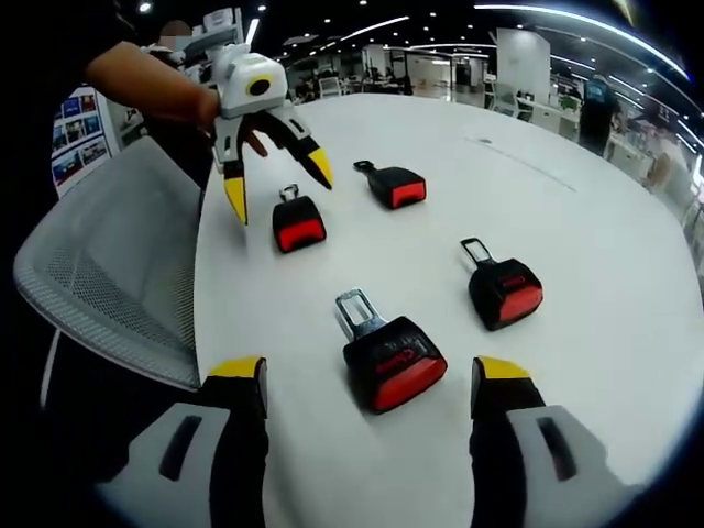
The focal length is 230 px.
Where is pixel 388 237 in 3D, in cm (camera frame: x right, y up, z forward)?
(3.0, 2.3, 23.1)

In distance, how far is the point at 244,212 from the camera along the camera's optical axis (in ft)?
0.71

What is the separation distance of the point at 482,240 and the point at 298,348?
0.20 meters

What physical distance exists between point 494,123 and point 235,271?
2.678 feet

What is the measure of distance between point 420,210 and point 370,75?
5.43m

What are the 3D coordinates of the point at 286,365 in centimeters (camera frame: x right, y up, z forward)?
(-5.2, -7.6, 15.0)

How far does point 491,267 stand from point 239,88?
0.929 feet

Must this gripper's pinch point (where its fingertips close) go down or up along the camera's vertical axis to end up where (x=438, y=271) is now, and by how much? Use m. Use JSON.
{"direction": "up", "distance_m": 0.052}

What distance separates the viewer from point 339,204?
287 mm

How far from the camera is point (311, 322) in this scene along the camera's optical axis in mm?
173

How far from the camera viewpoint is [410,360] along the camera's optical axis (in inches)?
4.61

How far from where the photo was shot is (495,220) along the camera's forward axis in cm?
23.2

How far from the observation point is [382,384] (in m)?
0.11

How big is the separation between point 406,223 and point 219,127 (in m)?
0.24

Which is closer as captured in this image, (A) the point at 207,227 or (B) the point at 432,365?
(B) the point at 432,365

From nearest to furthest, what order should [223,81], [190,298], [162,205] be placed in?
1. [223,81]
2. [190,298]
3. [162,205]

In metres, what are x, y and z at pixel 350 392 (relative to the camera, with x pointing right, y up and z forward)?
(-0.006, -0.084, 0.133)

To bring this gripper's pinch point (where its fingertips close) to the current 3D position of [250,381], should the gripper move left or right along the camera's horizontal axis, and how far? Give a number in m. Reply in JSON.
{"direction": "left", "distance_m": 0.049}

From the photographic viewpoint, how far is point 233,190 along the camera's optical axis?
0.21 meters

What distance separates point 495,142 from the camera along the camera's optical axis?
16.84 inches

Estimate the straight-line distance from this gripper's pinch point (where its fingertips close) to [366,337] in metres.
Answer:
0.02

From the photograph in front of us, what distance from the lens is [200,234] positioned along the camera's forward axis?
29.4 cm

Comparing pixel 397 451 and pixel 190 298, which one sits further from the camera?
pixel 190 298

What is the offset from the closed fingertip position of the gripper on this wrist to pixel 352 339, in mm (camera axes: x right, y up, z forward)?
(-9, 6, 34)

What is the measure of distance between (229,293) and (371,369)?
163 millimetres

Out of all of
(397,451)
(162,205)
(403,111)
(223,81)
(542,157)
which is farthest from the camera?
(403,111)

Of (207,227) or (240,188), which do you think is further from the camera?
(207,227)
